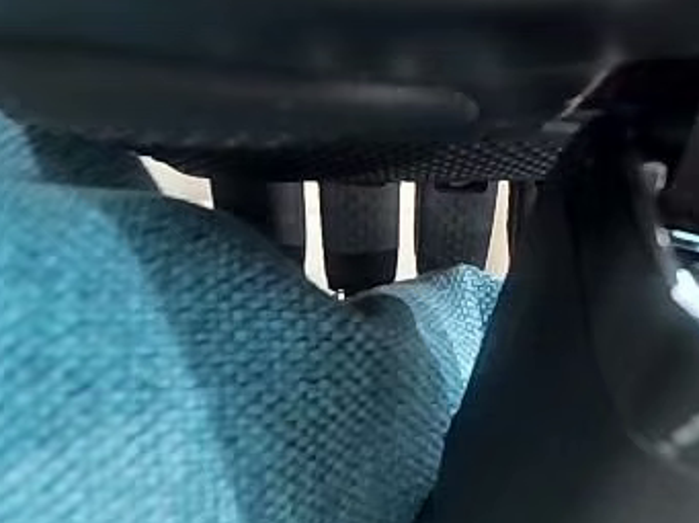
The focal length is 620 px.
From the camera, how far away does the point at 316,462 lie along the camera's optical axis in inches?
3.04

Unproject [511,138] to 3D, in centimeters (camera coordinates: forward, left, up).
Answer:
(6.8, -1.8, 1.4)

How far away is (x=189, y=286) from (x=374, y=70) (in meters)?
0.035

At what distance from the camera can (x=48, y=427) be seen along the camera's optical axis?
7.1 cm

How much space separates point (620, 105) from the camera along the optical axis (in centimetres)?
5.9

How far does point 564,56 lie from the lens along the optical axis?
53mm

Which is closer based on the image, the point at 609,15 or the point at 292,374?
the point at 609,15

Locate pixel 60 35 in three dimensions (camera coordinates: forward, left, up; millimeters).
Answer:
(58, 25, 20)

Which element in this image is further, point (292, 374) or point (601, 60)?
point (292, 374)

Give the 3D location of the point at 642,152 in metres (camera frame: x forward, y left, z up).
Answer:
(0.058, -0.029, 0.011)

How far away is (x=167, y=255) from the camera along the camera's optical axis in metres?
0.076

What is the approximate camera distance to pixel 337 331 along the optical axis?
77 mm

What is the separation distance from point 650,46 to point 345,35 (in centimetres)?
2.7

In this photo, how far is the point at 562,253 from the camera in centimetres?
6.3

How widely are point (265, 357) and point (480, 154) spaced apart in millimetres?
35

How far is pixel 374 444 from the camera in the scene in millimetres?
80

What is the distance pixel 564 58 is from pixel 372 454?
2.09 inches

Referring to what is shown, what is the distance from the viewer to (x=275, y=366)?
75 millimetres

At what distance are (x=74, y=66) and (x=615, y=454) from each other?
6.4cm
